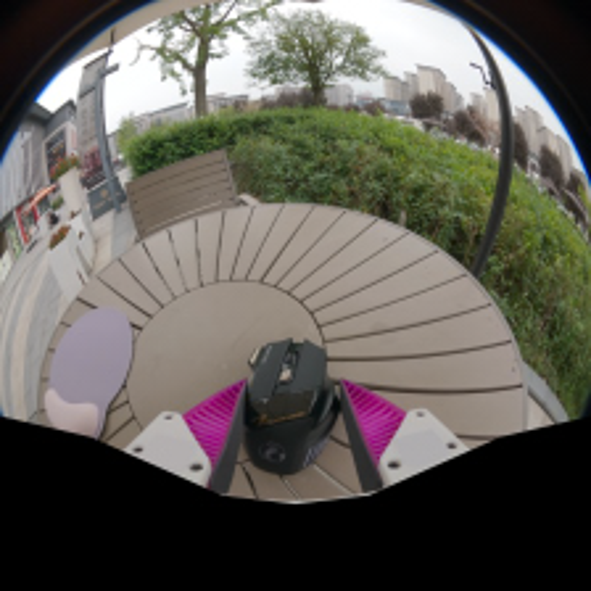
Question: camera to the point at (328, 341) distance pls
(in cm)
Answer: About 24.9 centimeters

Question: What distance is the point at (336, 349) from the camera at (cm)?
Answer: About 24.1 centimeters

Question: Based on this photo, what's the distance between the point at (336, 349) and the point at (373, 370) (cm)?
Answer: About 4.6 centimeters

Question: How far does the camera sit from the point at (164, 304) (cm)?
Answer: About 30.3 centimeters

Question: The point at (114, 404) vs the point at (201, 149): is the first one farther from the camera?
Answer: No

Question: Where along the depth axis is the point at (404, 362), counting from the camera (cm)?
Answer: About 22.1 centimeters

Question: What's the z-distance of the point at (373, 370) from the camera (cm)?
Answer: About 21.9 centimeters

